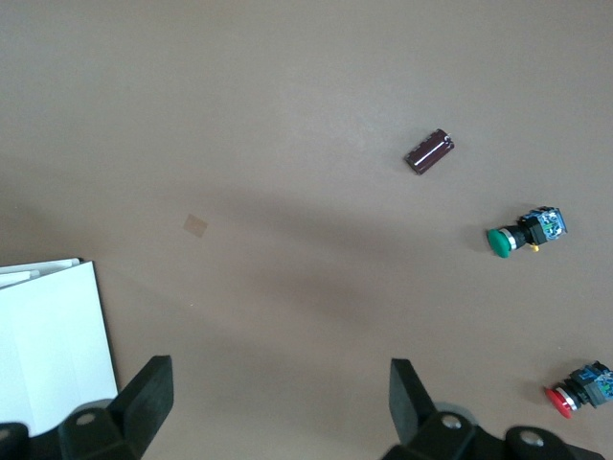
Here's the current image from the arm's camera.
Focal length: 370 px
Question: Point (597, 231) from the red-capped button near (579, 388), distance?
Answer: 20.2 centimetres.

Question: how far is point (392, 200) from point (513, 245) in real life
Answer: 15.3 centimetres.

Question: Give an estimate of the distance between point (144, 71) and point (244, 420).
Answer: 51.4 centimetres.

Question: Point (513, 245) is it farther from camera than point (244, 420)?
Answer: No.

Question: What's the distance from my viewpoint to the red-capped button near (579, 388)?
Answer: 46.9 centimetres.

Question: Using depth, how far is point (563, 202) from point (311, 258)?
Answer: 32.0 centimetres.

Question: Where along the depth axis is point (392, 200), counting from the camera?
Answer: 47.3 centimetres.

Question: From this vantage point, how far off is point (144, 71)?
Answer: 48.3 centimetres.

